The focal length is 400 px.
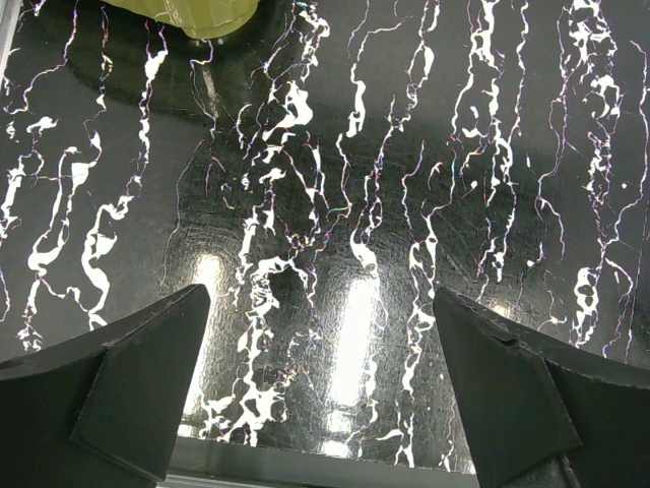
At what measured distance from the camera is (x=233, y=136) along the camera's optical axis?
0.337 meters

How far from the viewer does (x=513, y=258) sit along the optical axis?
36.3 centimetres

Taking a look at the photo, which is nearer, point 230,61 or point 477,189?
point 230,61

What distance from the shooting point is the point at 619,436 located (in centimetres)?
5.9

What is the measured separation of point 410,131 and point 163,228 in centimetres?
23.1

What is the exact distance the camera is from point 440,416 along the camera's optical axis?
0.348 metres

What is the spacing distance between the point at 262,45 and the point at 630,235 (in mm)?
389

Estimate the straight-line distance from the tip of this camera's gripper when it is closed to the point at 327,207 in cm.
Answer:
20.3

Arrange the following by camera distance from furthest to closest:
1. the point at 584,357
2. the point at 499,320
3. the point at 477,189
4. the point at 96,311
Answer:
1. the point at 477,189
2. the point at 96,311
3. the point at 499,320
4. the point at 584,357

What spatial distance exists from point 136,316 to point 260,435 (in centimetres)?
25.9

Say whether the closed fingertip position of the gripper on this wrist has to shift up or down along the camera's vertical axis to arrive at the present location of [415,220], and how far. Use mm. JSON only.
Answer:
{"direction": "up", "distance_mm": 44}

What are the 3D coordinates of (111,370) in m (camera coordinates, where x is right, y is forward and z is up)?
(-0.046, 0.083, -0.026)

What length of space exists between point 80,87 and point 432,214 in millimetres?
317

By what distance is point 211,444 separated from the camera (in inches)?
12.82

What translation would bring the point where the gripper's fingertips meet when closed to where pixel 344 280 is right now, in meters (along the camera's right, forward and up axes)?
(0.018, 0.194, -0.009)

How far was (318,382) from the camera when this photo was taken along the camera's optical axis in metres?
0.337

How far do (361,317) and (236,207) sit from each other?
0.467ft

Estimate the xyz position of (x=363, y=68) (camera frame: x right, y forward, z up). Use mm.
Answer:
(33, 355, 161)

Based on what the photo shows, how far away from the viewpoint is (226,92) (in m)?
0.339

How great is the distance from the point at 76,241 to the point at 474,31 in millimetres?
399

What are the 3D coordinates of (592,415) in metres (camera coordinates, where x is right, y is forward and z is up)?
(0.044, 0.064, -0.027)

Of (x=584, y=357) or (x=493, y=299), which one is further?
(x=493, y=299)

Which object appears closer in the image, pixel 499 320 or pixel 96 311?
pixel 499 320

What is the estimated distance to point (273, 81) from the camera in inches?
13.54

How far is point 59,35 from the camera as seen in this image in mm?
324

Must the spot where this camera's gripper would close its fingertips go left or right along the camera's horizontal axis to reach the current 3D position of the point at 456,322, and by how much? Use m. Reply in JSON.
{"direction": "right", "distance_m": 0.045}

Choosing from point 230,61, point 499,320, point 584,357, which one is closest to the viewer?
point 584,357
